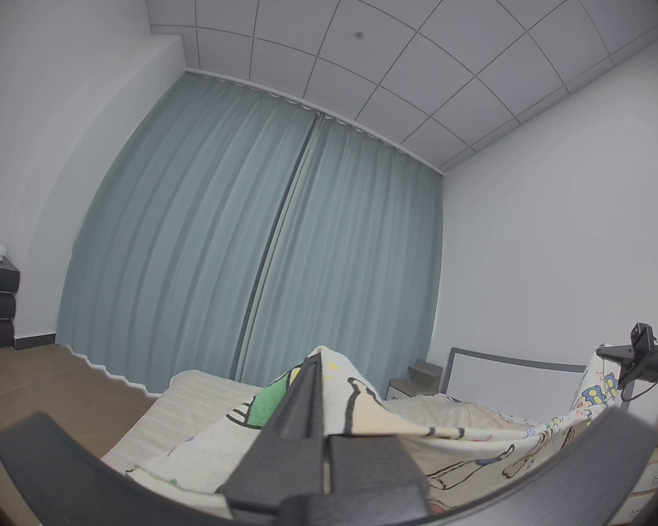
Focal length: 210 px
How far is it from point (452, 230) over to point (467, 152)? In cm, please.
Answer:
The distance is about 93.9 centimeters.
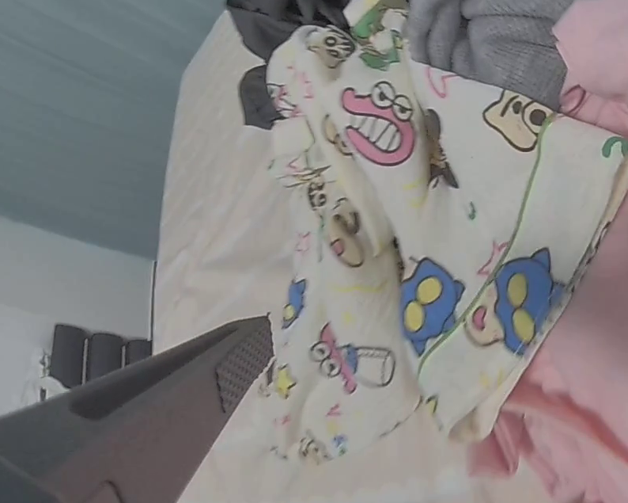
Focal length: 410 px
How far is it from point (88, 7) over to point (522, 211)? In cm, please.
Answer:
The distance is about 158.2 centimeters.
